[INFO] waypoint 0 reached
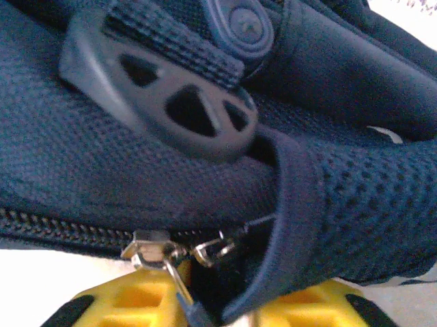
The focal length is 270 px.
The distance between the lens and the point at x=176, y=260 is 6.5 centimeters.
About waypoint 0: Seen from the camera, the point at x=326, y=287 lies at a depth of 6.7 centimeters.
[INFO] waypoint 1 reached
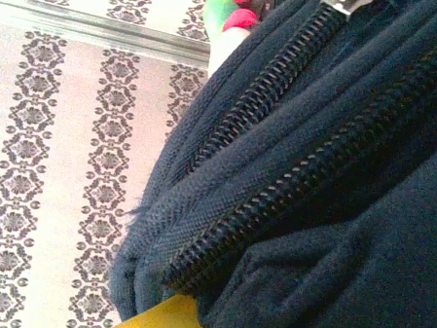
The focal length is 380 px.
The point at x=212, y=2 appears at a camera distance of 59.8 centimeters.
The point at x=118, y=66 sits 72.4 centimeters from the camera.
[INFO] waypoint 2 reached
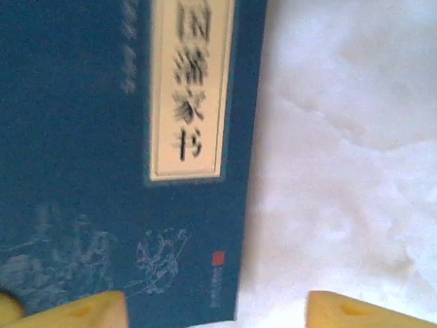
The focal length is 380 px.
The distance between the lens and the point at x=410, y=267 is 14.9 centimeters.
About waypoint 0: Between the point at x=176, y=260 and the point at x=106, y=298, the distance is 1.8 centimeters.
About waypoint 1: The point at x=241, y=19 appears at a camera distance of 55.8 centimeters.
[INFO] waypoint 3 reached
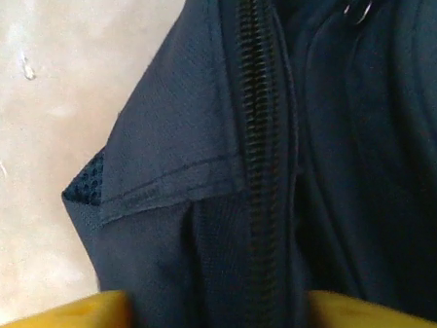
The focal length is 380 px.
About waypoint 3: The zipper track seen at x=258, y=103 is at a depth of 7.4 centimeters.
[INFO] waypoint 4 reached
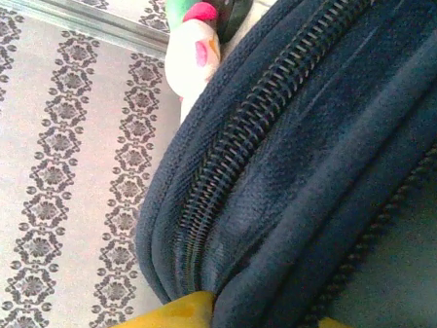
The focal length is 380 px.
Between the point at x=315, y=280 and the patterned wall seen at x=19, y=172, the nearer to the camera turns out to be the point at x=315, y=280.
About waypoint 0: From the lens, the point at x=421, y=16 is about 40.4 centimeters away.
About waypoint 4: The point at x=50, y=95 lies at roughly 66.9 centimeters from the camera.
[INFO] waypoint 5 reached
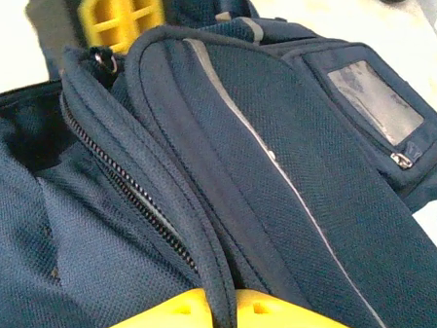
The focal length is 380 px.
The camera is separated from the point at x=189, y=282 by 9.9 centimeters.
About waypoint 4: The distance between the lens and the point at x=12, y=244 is 58.9 centimeters.
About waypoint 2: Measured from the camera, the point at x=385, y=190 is 14.9 centimeters away.
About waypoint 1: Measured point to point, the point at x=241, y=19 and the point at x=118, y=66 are 27.8 centimeters apart.
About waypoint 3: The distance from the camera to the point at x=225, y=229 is 7.5 centimeters.
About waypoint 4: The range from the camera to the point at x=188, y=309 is 7.9 centimeters.
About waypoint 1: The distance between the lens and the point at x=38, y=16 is 66.9 centimeters.
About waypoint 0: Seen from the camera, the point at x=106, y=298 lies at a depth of 6.3 centimeters.
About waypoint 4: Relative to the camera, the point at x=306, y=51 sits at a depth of 7.9 centimeters.
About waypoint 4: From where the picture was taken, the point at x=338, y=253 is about 6.1 centimeters away.
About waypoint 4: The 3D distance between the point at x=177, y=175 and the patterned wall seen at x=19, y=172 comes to 61.6 centimeters.
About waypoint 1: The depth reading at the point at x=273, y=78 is 8.5 centimeters.
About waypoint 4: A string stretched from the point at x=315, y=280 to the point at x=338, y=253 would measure 0.6 centimeters.
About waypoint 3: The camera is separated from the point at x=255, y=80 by 7.5 centimeters.
